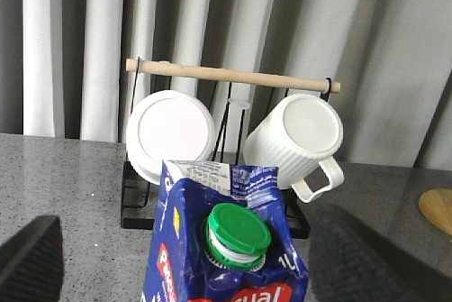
How far apart sideways are the gripper tips and the cup at (297, 139), and in what direction in centimetres? Leave out the unit. Positive means right.
Answer:
10.9
What is the projected distance from the fingertips to the cup at (297, 139) along the approach direction in centimetres? Leave out the unit.
Answer:
31.8
